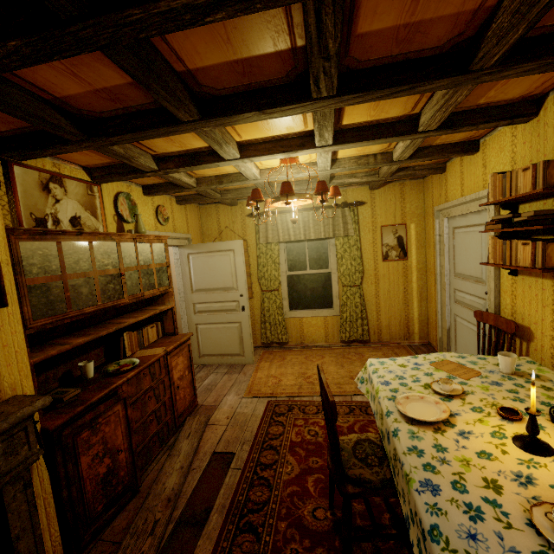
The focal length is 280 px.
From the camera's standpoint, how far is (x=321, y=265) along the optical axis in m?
5.25

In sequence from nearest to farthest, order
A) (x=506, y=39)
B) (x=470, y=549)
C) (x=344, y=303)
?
(x=470, y=549), (x=506, y=39), (x=344, y=303)

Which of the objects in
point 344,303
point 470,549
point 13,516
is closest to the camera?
point 470,549

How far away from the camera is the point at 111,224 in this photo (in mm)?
3139

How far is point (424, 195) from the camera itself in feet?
15.5

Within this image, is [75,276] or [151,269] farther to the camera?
[151,269]

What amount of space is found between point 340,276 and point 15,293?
4.33m

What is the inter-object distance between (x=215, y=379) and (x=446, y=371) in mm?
3231

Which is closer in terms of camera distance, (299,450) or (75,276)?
(75,276)

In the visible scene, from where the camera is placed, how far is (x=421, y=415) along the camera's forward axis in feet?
5.37

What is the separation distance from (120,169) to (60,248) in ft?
4.04

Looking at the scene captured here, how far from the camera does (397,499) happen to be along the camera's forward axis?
205 centimetres

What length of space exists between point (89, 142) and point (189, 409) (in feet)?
9.67

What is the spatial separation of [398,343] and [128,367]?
442cm

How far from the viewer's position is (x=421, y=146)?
3098 millimetres

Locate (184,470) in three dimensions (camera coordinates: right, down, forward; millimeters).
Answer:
(-821, 1723, 2467)

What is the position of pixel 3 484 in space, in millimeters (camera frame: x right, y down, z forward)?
(-1333, 1012, 1352)

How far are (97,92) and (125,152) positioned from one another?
0.72m

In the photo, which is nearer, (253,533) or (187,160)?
(253,533)

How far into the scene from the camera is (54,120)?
1.70 metres

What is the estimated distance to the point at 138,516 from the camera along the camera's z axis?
206 cm

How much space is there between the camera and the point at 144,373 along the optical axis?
2635 mm

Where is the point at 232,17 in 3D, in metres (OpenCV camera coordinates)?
(-0.17, -0.97, 1.03)
